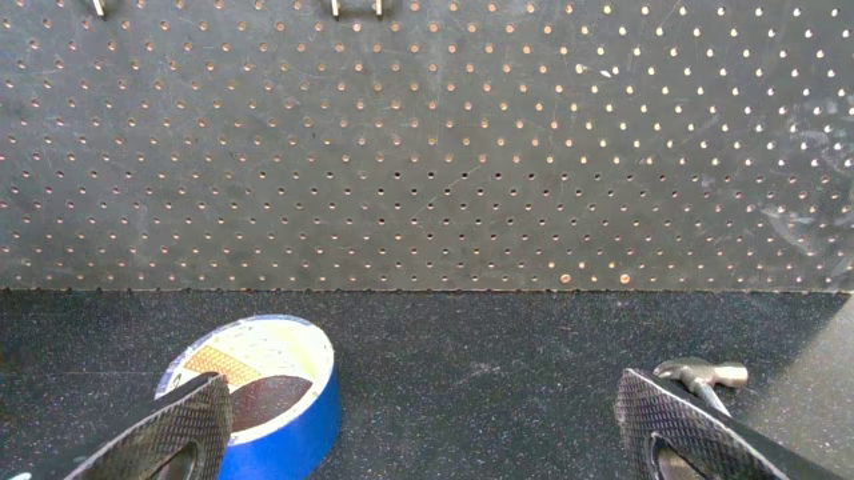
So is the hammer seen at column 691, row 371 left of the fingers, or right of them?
right

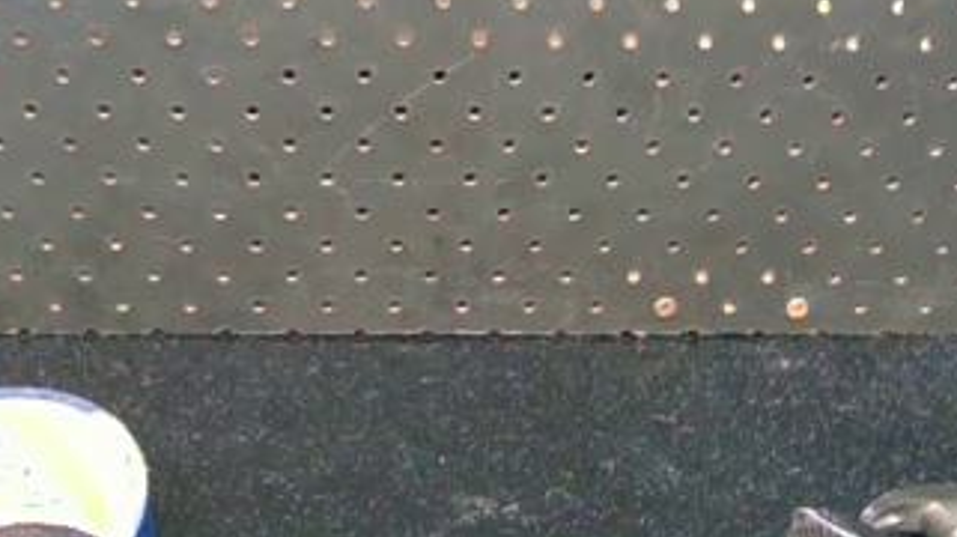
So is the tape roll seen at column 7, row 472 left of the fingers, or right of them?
left

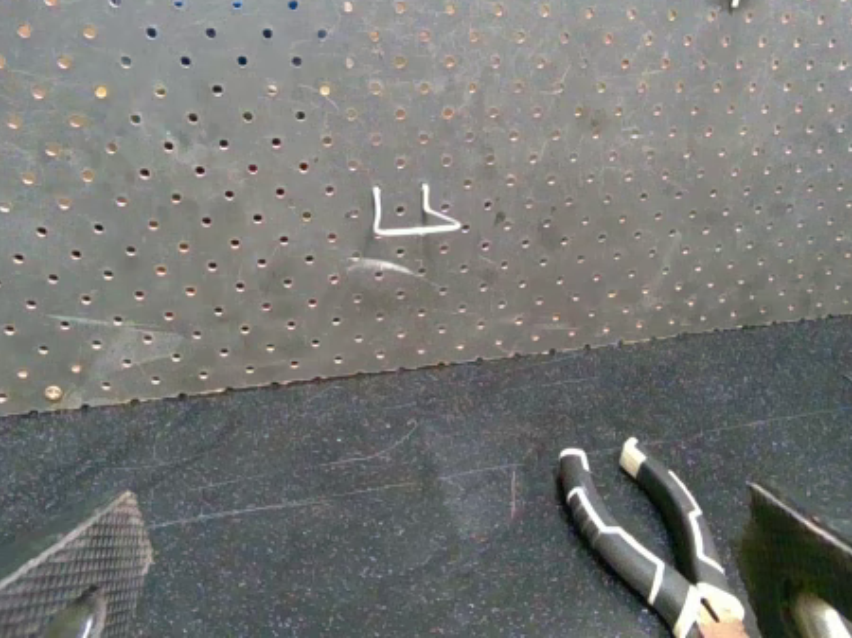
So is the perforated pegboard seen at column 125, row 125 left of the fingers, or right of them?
left

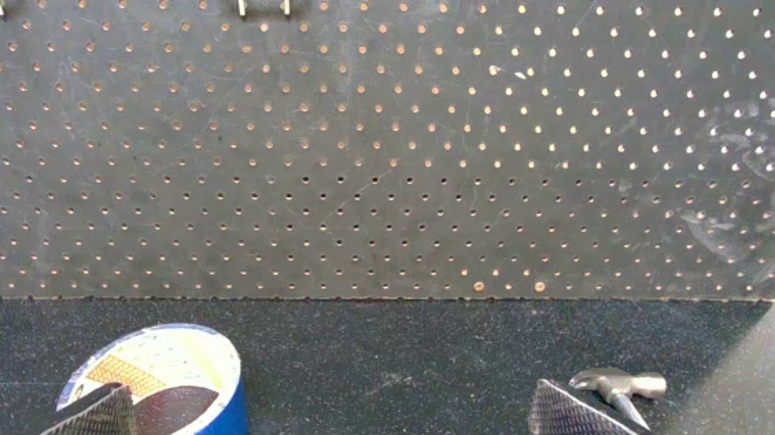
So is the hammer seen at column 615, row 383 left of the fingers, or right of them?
right

